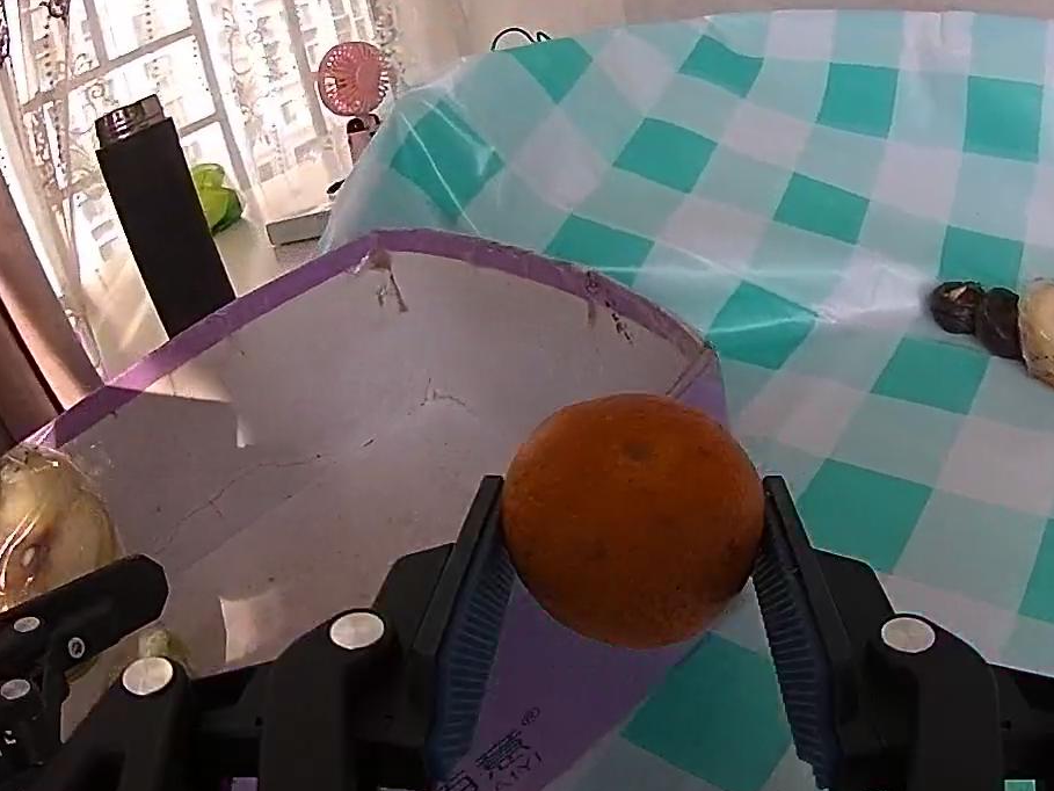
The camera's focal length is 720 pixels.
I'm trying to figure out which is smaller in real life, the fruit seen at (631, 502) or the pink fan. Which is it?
the fruit

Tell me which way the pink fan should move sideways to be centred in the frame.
right

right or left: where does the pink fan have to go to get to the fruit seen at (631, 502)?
right

